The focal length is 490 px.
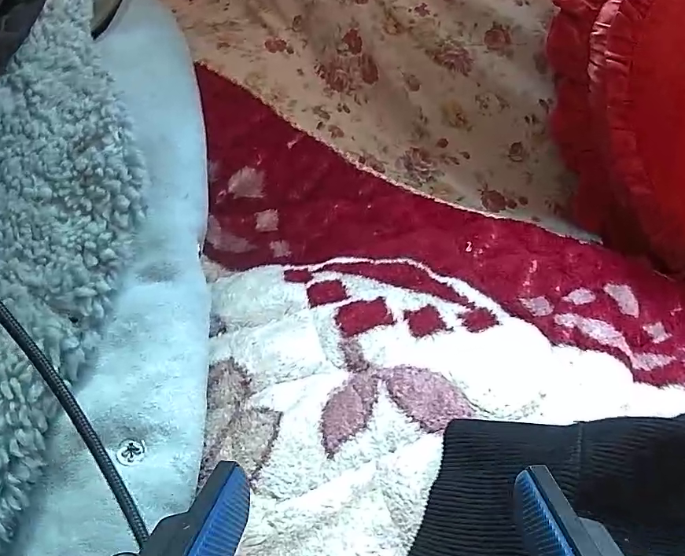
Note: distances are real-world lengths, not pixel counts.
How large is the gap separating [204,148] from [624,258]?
290 mm

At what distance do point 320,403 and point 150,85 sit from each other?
0.767ft

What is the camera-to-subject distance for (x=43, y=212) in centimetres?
20.2

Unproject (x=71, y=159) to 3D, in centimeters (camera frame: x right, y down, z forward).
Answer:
(-14.1, -6.7, 22.1)

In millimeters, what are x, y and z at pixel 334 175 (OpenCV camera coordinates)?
(-6, -76, 355)

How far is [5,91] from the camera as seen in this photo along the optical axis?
0.640 feet

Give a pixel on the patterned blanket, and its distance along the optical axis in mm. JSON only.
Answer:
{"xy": [385, 410], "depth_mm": 204}

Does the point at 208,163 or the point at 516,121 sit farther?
the point at 516,121

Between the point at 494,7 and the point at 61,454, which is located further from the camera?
the point at 494,7

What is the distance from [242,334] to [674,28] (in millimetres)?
338

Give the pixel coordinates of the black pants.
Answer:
(661, 552)

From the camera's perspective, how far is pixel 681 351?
8.71 inches

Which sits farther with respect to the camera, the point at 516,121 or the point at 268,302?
the point at 516,121

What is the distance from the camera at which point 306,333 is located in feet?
0.811

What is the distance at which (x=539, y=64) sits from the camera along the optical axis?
14.69 inches

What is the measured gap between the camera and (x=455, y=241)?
1.018 feet

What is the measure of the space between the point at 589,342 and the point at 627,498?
119mm

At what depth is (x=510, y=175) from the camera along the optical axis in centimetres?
41.3

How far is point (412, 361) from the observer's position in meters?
0.226
